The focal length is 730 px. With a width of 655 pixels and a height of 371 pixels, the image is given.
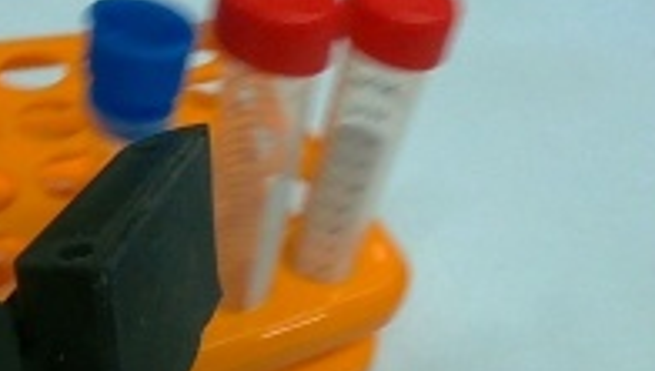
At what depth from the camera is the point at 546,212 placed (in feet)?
0.911

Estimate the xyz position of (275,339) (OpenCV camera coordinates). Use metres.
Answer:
(-0.011, 0.033, 0.162)

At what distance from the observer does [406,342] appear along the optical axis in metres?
0.221

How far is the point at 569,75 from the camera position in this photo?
36.0 cm

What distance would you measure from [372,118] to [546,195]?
0.547 feet

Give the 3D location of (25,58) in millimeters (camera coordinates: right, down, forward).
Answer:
(-86, -37, 212)

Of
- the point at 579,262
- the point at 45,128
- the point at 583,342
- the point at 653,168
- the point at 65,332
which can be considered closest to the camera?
the point at 65,332

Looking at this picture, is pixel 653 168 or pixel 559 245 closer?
pixel 559 245

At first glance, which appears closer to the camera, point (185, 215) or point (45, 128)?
point (185, 215)

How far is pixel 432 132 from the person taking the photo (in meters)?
0.302

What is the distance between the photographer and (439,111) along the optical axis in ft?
1.030

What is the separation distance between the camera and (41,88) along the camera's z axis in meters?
0.207

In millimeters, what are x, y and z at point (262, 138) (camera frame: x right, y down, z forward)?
(-11, -8, 126)

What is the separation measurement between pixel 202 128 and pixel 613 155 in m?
0.247

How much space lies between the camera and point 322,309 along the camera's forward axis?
0.167m

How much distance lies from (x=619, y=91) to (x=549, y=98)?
0.147 feet

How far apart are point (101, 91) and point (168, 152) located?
2.4 centimetres

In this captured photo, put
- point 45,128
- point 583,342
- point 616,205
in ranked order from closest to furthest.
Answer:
point 45,128 → point 583,342 → point 616,205

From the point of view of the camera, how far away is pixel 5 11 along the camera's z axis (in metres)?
0.310

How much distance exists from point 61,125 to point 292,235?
0.070 meters

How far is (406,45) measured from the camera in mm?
126

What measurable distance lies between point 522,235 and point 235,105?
6.73 inches

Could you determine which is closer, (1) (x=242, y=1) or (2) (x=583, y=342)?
(1) (x=242, y=1)
